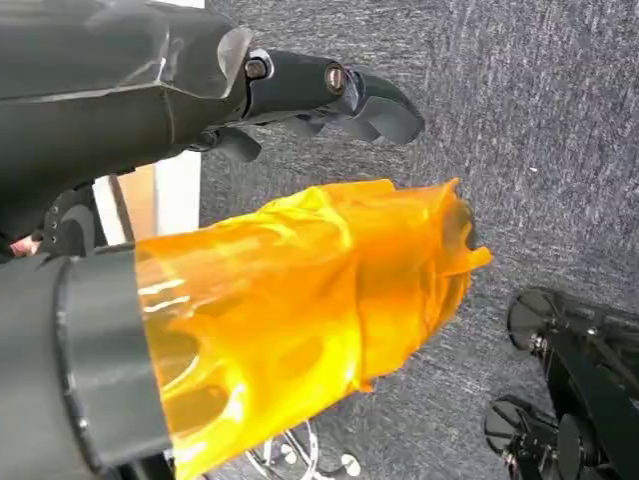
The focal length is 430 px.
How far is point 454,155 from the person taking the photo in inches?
23.96

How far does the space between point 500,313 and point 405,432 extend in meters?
0.284

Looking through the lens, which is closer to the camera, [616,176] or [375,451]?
[616,176]

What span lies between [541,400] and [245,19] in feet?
2.670

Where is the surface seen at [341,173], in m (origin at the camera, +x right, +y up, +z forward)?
(0.037, 0.113, 0.731)

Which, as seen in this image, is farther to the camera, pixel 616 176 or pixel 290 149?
pixel 290 149

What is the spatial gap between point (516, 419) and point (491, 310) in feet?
0.514

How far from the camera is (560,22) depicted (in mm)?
503

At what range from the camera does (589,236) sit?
52.1cm

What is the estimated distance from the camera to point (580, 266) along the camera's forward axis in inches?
20.91

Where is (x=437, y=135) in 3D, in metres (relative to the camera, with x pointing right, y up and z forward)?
(0.170, 0.150, 0.619)

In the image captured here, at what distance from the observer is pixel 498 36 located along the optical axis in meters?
0.547

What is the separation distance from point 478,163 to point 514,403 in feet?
1.118

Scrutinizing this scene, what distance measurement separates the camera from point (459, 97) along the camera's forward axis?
0.590 metres

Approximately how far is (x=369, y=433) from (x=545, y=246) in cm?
46.3

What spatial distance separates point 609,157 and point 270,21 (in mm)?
593

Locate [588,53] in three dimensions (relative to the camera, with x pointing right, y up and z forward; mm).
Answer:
(307, 213, 492)

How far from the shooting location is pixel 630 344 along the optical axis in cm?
49.7

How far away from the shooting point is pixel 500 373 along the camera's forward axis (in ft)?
2.026

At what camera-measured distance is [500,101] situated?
1.831 ft

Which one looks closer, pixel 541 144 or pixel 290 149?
pixel 541 144
